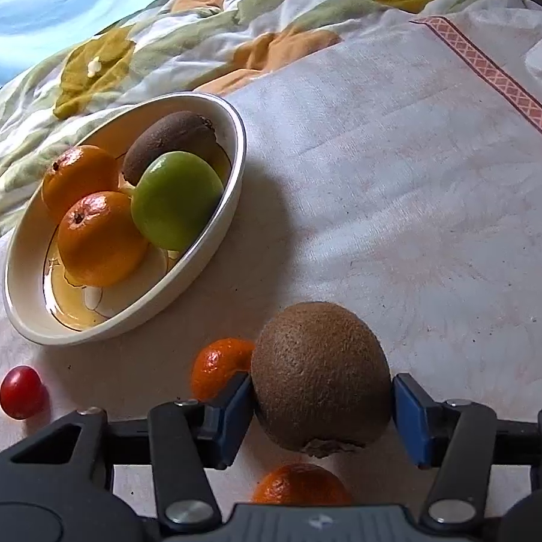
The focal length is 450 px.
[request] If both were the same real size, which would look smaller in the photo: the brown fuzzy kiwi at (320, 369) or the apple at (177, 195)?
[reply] the apple
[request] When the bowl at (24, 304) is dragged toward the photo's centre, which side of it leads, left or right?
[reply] right
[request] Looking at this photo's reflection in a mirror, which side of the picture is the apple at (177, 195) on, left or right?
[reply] right
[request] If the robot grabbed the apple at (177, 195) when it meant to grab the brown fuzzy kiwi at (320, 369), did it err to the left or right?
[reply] left
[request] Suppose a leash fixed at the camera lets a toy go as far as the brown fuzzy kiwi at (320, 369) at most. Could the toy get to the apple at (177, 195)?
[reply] no
